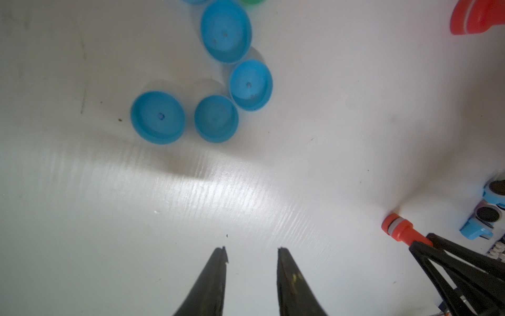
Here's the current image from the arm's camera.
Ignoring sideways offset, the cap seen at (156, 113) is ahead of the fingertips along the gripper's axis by 0.034 m.
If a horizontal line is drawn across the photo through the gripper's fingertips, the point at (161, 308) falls below it.
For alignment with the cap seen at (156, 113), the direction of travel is left.
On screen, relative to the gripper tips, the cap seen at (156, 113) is higher.
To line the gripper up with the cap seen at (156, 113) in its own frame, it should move 0.052 m left and 0.064 m up.
